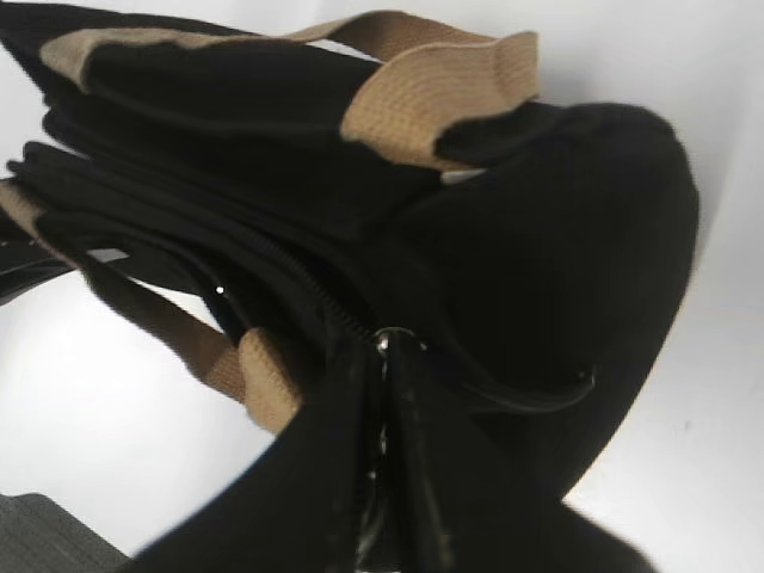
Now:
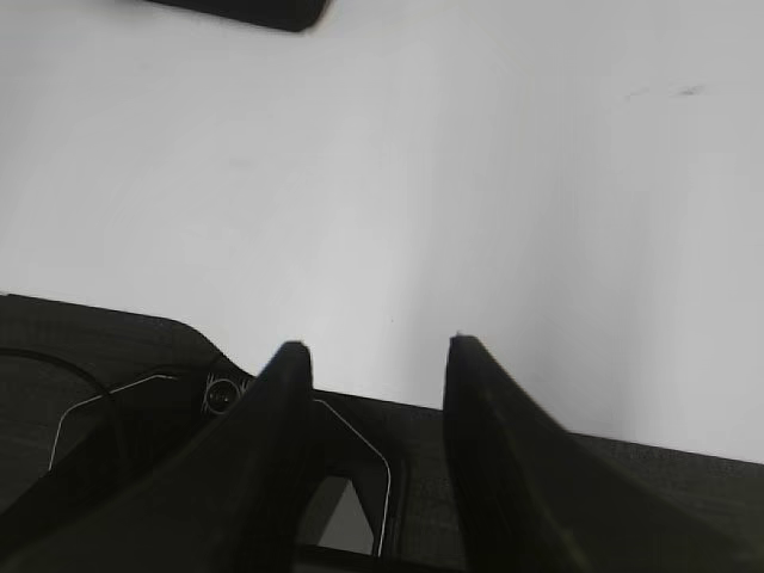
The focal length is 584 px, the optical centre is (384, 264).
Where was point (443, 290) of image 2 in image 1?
out of view
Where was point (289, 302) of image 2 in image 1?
out of view
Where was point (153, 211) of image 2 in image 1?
out of view
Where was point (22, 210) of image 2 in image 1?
out of view
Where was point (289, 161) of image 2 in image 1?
out of view
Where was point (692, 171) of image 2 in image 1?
out of view
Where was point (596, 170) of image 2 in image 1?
out of view
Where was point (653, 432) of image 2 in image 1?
out of view
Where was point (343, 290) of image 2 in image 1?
out of view
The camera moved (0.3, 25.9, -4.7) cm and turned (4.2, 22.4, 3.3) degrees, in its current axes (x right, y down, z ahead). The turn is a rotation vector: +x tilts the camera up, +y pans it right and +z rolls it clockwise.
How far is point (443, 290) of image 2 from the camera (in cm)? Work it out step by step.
In image 1: out of view, so can't triangulate
Estimated depth ≈ 30.2 cm
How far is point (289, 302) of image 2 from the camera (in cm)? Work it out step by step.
In image 1: out of view, so can't triangulate
Estimated depth ≈ 31.0 cm
